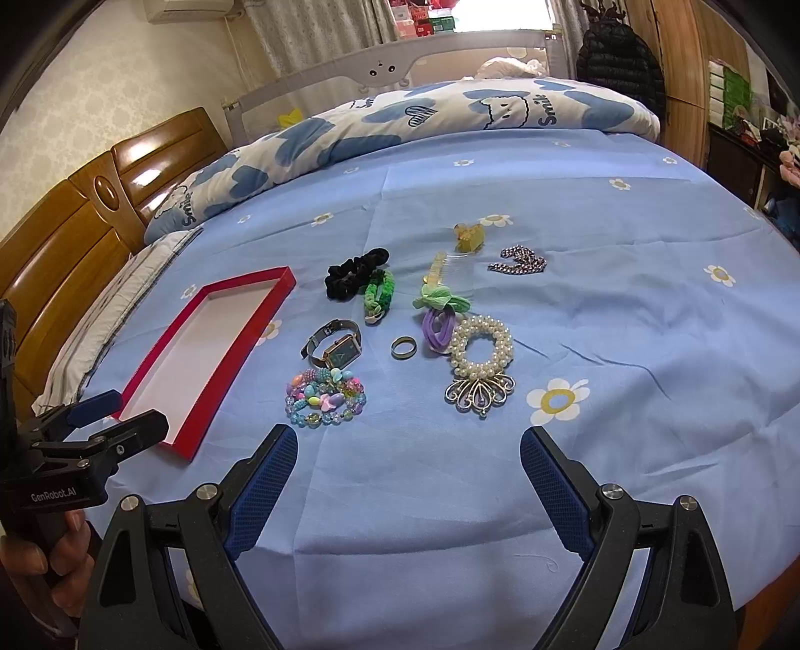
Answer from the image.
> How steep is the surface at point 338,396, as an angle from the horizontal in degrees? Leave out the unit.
8
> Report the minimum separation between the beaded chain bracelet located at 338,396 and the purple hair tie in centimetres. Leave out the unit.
6.5
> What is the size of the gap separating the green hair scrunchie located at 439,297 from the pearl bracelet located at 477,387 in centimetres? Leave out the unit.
1.3
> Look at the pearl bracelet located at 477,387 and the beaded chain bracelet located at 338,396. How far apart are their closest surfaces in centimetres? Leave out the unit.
6.5
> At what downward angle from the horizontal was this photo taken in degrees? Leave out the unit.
40
